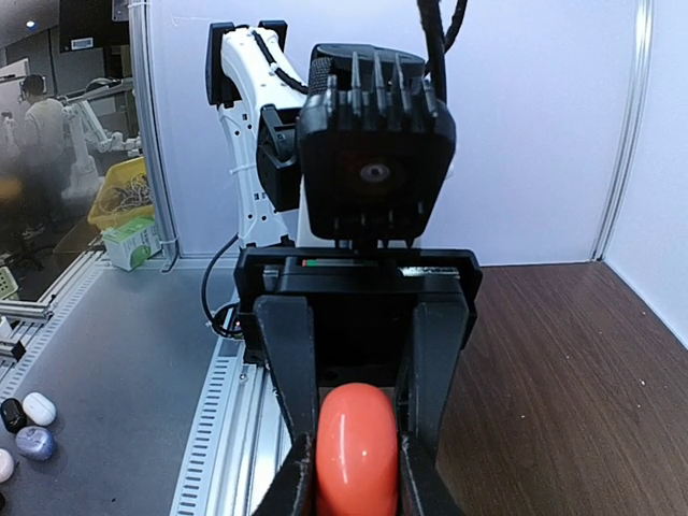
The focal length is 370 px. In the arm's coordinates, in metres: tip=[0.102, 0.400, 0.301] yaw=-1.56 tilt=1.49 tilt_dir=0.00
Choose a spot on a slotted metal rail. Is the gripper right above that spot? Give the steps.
Slotted metal rail: pixel (220, 418)
Spot straight below the gripper: (355, 451)
Error right in the image ≈ -0.160 m
Error up in the image ≈ 0.207 m
Image right, in the arm's axes = (cos(yaw), sin(yaw)) = (cos(-1.56), sin(-1.56)) = (0.011, -1.000)
Image up, in the arm's axes = (-sin(yaw), cos(yaw)) = (1.000, 0.011)
Move = error right × image right + error up × image up = -0.160 × (0.011, -1.000) + 0.207 × (1.000, 0.011) = (0.205, 0.162) m
Target = tip + move = (0.102, 0.400) + (0.205, 0.162) = (0.307, 0.562) m
Length of the move = √(0.205² + 0.162²) = 0.261 m
Lined up (within 0.02 m)? 0.261 ≥ 0.02, so no
